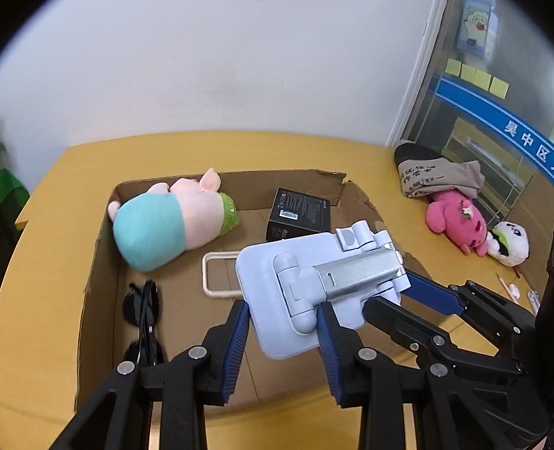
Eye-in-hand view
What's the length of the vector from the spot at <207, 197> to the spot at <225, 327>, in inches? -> Close to 10 in.
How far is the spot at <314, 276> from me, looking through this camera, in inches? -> Its depth is about 5 in.
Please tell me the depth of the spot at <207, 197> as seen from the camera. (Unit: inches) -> The depth is 13 in.
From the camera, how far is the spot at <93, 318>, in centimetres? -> It's about 19 cm away.
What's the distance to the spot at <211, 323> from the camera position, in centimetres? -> Its depth is about 28 cm.
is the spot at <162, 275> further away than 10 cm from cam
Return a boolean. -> True
